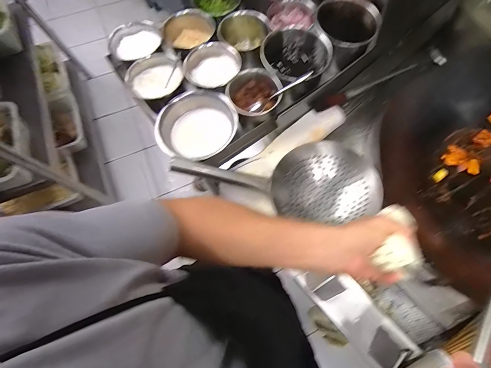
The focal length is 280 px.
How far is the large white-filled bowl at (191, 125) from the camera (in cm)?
64.2
